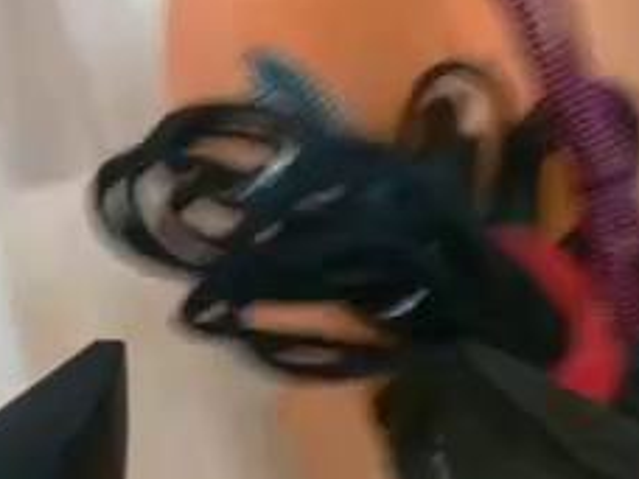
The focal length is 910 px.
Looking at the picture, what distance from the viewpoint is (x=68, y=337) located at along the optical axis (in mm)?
198

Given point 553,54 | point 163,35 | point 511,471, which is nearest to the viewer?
point 511,471

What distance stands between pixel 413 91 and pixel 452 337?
8.1 cm

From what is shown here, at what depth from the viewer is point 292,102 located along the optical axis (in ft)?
0.499

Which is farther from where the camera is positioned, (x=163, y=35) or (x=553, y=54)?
(x=163, y=35)

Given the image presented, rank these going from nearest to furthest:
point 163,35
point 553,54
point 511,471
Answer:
point 511,471
point 553,54
point 163,35

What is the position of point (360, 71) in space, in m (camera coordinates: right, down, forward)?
(0.009, -0.043, 0.232)

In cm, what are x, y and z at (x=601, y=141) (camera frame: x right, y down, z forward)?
(5.5, -2.0, 19.1)

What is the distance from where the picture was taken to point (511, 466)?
87 millimetres

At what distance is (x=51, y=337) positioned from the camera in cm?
19.7

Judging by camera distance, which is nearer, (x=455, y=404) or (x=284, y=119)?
(x=455, y=404)

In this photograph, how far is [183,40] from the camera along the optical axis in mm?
217

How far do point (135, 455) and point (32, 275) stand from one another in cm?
4.6

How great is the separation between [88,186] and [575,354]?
0.361 feet

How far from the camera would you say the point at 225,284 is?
14.2 cm

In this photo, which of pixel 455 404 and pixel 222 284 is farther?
pixel 222 284

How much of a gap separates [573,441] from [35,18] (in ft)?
0.556

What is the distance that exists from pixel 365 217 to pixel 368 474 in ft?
0.234

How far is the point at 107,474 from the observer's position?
90 mm

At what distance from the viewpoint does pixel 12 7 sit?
0.674ft

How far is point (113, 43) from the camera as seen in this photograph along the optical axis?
212mm

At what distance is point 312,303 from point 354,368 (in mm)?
14

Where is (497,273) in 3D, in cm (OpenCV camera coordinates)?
(2.9, 0.5, 15.5)
